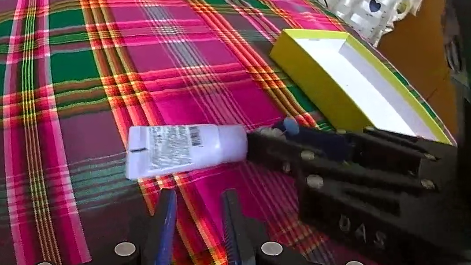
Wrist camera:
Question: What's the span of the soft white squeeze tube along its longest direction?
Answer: around 7.2 centimeters

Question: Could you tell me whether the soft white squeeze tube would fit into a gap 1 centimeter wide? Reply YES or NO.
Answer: NO

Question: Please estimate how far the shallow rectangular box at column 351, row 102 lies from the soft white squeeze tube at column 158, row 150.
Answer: Best guess: 16.1 centimeters.

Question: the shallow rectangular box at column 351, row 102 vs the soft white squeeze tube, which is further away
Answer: I think the shallow rectangular box.

